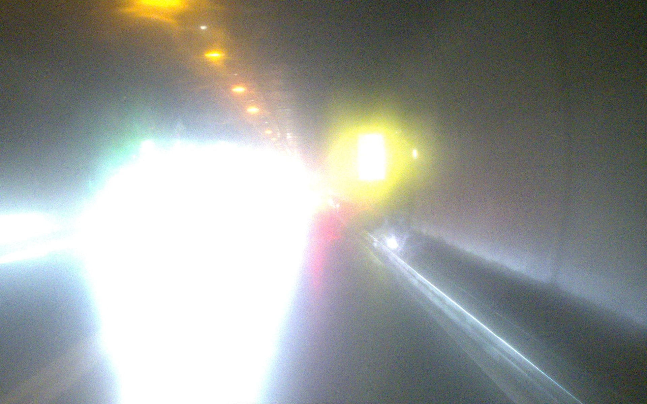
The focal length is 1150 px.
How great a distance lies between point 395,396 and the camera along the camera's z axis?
241 ft

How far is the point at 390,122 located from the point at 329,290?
11.5 meters

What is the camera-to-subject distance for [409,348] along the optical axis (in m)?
73.6

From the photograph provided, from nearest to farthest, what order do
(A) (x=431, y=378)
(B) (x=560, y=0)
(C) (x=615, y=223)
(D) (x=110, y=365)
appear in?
(D) (x=110, y=365) < (C) (x=615, y=223) < (B) (x=560, y=0) < (A) (x=431, y=378)

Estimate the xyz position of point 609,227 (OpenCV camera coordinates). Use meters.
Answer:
(3.11, 0.32, 12.49)

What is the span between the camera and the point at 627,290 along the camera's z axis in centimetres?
1153

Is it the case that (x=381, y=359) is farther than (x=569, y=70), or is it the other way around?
(x=381, y=359)

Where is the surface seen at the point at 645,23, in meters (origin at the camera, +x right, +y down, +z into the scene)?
(3.12, -1.67, 11.11)

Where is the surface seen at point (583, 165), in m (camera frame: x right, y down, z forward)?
(3.19, -0.39, 14.06)

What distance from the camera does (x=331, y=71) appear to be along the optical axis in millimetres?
73981

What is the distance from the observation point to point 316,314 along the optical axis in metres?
74.0

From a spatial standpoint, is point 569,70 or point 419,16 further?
point 419,16

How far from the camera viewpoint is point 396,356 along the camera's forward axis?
73.6 m

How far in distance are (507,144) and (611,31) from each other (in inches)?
2432

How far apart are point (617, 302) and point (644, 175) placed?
4.38 feet

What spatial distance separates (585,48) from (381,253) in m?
61.0

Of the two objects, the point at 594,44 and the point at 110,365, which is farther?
the point at 594,44

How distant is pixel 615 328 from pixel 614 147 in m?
2.46

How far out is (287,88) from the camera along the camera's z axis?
74.0m

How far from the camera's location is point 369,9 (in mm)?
73363

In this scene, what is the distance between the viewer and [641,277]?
10.9 meters

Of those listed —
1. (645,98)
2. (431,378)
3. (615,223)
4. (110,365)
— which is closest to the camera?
(110,365)

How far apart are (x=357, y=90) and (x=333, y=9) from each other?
5.35 metres
